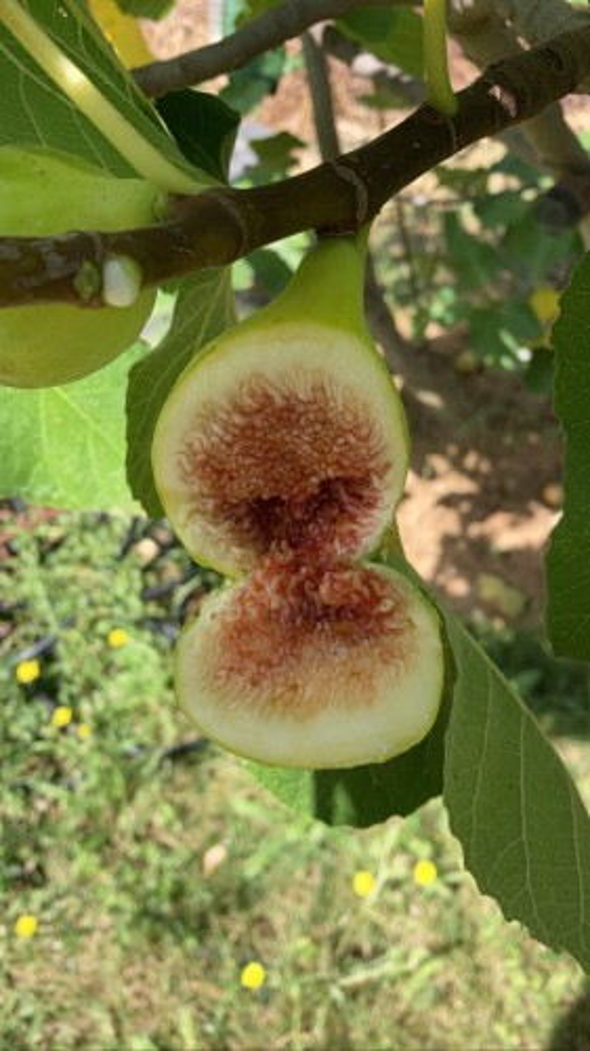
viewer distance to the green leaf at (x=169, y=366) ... 38.1 centimeters.
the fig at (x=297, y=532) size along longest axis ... 8.8 centimeters.
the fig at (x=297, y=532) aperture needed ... 3.7 centimeters.
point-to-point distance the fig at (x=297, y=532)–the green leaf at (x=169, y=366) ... 5.4 centimeters.
